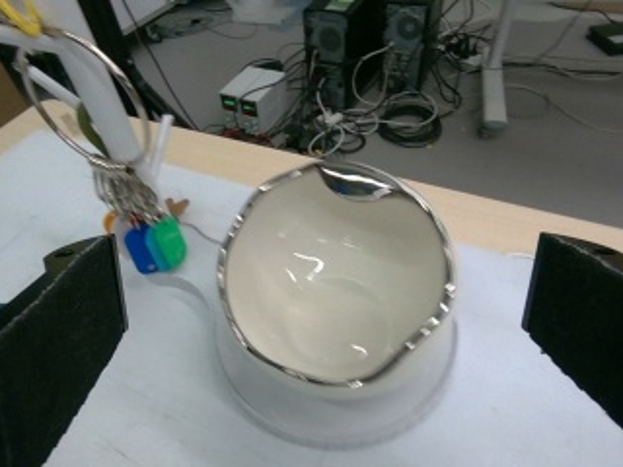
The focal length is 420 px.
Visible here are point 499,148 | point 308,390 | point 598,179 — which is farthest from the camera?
point 499,148

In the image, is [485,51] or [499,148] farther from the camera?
[485,51]

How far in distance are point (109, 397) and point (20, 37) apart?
0.727 feet

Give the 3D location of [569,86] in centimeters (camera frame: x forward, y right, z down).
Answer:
(162.3, 94.3, -54.1)

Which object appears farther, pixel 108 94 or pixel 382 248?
pixel 382 248

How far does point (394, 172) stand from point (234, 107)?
0.597 metres

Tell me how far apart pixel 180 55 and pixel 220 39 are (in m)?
0.226

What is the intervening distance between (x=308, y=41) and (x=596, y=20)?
1.360m

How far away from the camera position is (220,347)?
0.282 meters

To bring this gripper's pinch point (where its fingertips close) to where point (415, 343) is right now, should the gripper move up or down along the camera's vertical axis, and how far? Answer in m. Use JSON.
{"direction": "down", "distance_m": 0.044}

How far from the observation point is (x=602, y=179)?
1299mm

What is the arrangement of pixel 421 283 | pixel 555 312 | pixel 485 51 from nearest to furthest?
pixel 555 312, pixel 421 283, pixel 485 51

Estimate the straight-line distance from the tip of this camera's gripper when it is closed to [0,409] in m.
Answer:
0.075

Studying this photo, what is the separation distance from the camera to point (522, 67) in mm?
1730

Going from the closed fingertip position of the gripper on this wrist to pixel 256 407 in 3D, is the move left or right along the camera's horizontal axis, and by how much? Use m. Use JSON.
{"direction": "left", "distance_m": 0.034}

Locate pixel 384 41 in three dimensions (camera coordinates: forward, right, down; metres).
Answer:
(1.565, 0.263, -0.701)

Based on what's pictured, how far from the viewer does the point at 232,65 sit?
1.916 metres

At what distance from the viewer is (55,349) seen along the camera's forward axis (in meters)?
0.064

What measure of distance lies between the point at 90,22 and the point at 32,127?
737 mm

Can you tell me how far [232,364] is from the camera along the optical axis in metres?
0.273

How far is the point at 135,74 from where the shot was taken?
4.186 feet

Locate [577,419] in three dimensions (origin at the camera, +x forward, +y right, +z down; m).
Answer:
(0.259, 0.154, 0.109)

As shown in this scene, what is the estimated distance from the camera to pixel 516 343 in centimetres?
29.1

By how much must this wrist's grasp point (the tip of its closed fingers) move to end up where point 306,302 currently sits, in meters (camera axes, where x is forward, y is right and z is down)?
(0.174, -0.004, 0.040)

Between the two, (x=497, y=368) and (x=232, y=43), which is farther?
(x=232, y=43)

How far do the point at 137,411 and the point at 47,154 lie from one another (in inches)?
13.42

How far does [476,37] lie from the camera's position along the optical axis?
5.985ft
